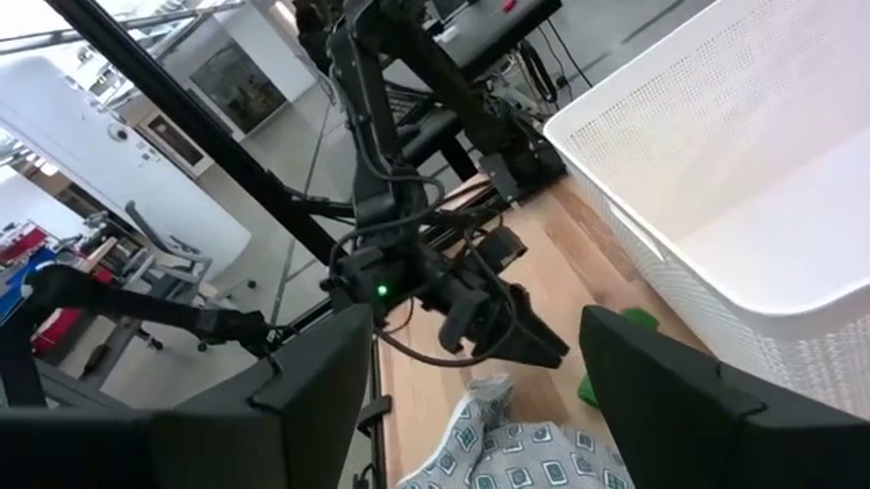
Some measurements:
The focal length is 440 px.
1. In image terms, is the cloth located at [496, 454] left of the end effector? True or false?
False.
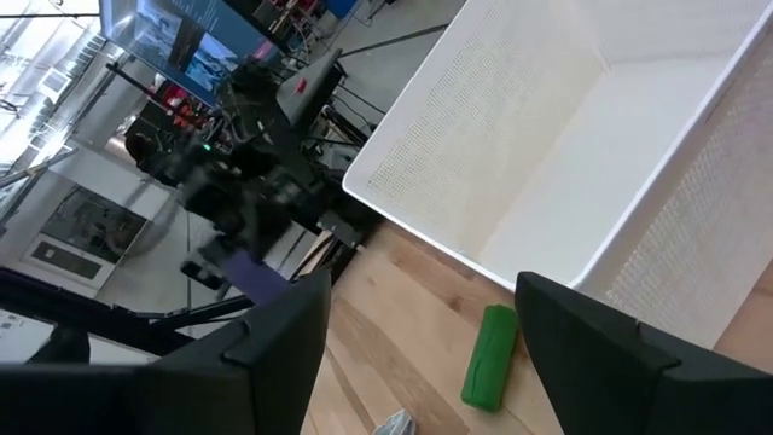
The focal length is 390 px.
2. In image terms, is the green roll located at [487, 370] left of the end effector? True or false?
False.
